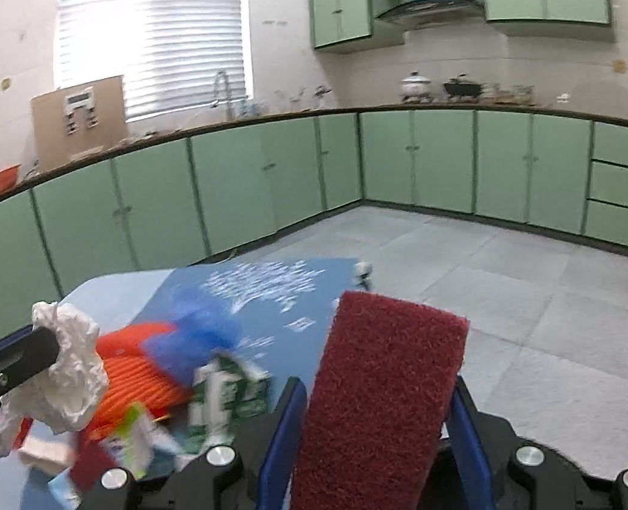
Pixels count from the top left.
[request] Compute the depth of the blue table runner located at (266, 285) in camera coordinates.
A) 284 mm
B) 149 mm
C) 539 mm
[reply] C) 539 mm
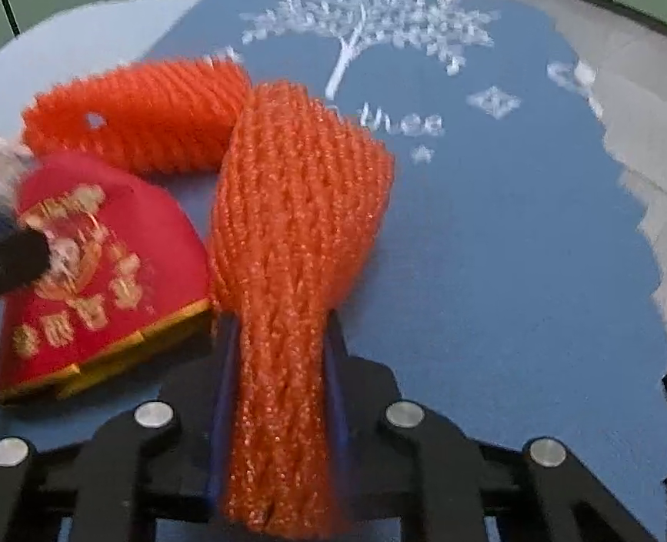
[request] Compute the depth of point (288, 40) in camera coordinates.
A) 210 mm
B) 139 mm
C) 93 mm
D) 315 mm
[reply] D) 315 mm
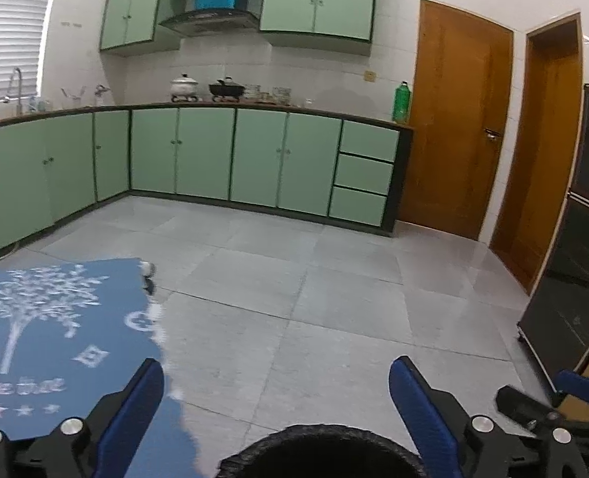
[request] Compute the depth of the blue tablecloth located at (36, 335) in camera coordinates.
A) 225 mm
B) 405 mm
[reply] A) 225 mm
